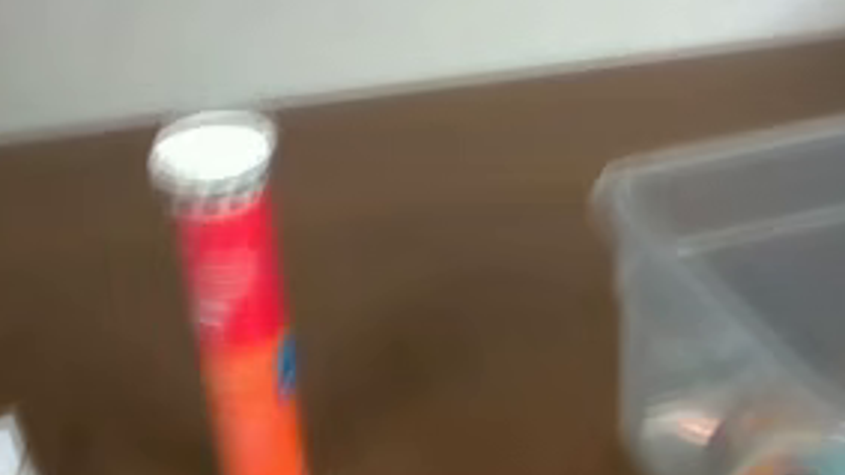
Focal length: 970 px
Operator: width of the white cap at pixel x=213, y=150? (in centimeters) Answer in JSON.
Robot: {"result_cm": 3.4}
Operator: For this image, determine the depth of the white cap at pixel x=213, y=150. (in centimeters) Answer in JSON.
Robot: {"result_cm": 27.1}
